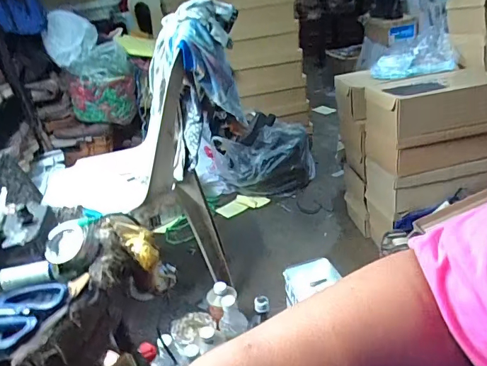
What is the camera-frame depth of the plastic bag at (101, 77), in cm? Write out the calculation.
Opposite edges: (111, 40), (111, 124)
Real span across the line of sight: about 33.5 cm
Apparent span = 124 - 40 = 84 px
Focal length: about 420 px
Distance from the camera = focal length * real span / apparent span = 420 * 33.5 / 84 = 167.5 cm
